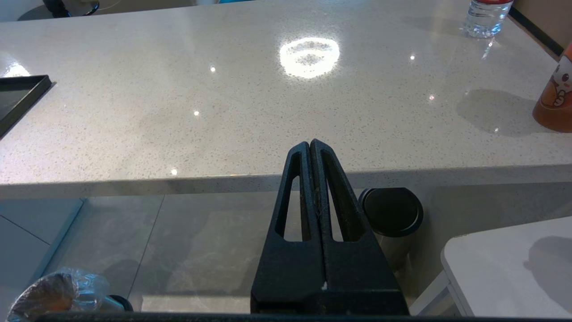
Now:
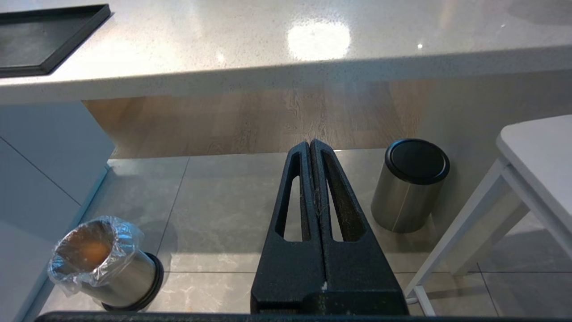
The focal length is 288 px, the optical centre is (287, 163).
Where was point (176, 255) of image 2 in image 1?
[147, 298]
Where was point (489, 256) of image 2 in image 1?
hidden
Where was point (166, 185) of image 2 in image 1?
[141, 219]
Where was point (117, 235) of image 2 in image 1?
[77, 291]
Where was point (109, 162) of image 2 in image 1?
hidden
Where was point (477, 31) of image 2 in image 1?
[422, 136]
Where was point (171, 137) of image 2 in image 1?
hidden
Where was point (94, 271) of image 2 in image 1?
out of view
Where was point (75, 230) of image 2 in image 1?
[34, 285]
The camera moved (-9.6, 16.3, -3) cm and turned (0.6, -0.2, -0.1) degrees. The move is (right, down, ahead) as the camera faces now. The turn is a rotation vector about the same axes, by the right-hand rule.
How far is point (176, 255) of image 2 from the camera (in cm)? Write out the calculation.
Same point in image 1: (147, 298)
Lens distortion: small
Without the rotation = (147, 298) rotated by (-0.6, 0.2, 0.1) degrees = (147, 301)
Disparity in y = 301 - 255 = 46 px
Pixels from centre = 301 - 163 = 138 px
Depth = (focal length × move down - pixels from centre × move ahead) / disparity = (288 × 16.3 - 138 × (-3)) / 46 = (4694.4 - (-414)) / 46 = 5108.4 / 46 = 111.1 cm
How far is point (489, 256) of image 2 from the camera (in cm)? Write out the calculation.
Same point in image 1: hidden, so can't triangulate
Estimated depth ≈ 100.9 cm
